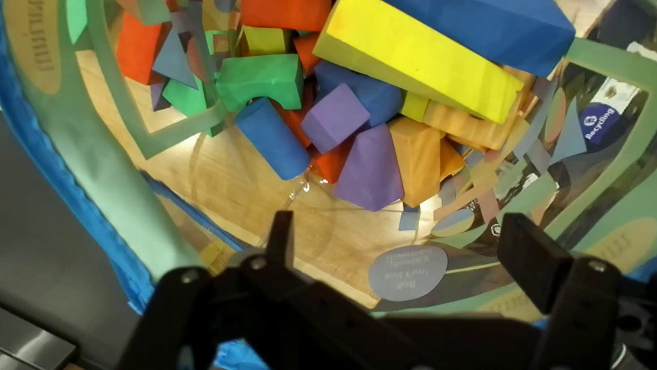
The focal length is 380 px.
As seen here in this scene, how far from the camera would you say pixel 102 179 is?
0.229 m

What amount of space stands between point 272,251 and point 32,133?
17.0cm

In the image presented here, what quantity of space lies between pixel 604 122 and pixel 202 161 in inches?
16.37

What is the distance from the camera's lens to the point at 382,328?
0.264ft

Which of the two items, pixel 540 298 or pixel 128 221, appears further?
pixel 128 221

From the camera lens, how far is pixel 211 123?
1.021 feet

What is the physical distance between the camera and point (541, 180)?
0.838 feet

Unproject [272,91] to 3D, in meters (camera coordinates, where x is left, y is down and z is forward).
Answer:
(0.054, -0.088, 0.353)

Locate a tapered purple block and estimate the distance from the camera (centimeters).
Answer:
(370, 172), 34.2 centimeters

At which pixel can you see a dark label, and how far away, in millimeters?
[598, 124], 214 millimeters

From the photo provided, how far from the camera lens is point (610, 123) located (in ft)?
0.674

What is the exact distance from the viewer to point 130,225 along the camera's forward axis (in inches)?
9.36

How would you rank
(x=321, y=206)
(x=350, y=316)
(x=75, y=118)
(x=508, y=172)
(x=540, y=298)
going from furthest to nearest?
(x=321, y=206) > (x=508, y=172) > (x=75, y=118) > (x=540, y=298) > (x=350, y=316)

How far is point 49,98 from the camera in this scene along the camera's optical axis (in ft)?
0.684

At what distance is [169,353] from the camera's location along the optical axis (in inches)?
3.11

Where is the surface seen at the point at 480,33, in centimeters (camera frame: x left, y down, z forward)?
(-10.7, -10.8, 26.8)

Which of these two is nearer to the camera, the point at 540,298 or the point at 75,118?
the point at 540,298

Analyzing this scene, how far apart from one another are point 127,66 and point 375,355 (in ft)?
1.278

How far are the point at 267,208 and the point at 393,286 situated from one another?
10.46 inches
